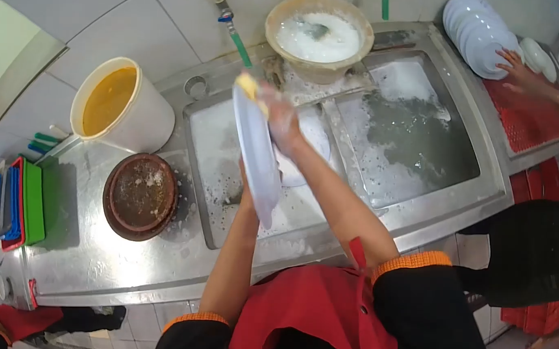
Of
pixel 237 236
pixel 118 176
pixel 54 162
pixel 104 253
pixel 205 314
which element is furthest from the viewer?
pixel 54 162

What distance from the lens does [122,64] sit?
1.667ft

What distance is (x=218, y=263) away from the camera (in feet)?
1.354

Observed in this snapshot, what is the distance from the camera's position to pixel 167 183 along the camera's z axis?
0.595 metres

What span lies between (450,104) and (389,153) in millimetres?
320

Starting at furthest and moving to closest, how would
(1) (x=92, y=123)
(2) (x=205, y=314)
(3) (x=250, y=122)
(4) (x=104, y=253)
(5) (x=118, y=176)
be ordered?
1. (4) (x=104, y=253)
2. (5) (x=118, y=176)
3. (1) (x=92, y=123)
4. (2) (x=205, y=314)
5. (3) (x=250, y=122)

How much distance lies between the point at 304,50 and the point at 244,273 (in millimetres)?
530

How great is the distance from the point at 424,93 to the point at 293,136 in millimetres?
653

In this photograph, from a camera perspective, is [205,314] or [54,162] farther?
[54,162]

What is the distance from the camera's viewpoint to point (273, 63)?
715 millimetres

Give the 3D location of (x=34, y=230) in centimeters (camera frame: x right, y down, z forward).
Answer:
(-99.8, 19.4, 63.3)

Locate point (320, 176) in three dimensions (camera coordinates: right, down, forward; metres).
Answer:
(0.064, 0.002, 0.386)

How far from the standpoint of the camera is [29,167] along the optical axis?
675 mm

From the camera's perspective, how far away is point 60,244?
686 mm

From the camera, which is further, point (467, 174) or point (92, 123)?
point (467, 174)

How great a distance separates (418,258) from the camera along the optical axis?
315 mm

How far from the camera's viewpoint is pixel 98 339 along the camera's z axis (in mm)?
1354

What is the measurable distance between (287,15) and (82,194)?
0.912 meters

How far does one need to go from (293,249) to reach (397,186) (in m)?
0.373

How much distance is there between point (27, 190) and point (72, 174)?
0.838ft

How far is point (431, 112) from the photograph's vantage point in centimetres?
71.7

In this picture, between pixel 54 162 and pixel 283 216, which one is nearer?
pixel 283 216

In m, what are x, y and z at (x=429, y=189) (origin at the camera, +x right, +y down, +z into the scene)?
(0.472, 0.030, 0.684)
